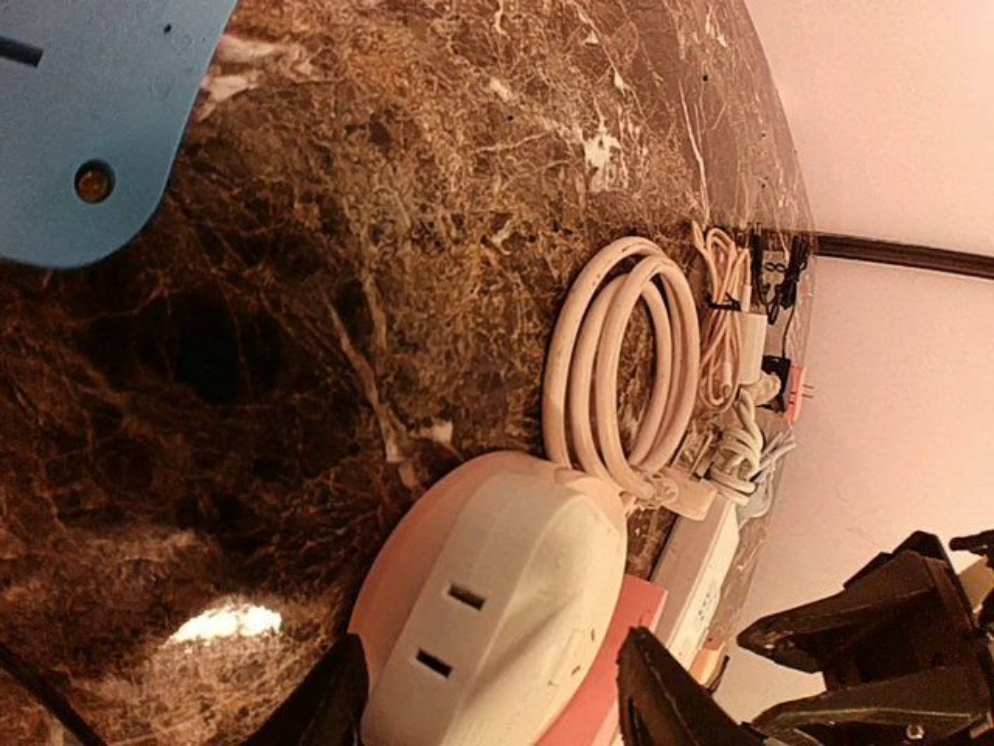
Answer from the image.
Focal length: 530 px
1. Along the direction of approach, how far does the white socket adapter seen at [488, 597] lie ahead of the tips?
1.2cm
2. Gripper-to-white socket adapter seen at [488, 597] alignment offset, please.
0.1cm to the left and 0.5cm up
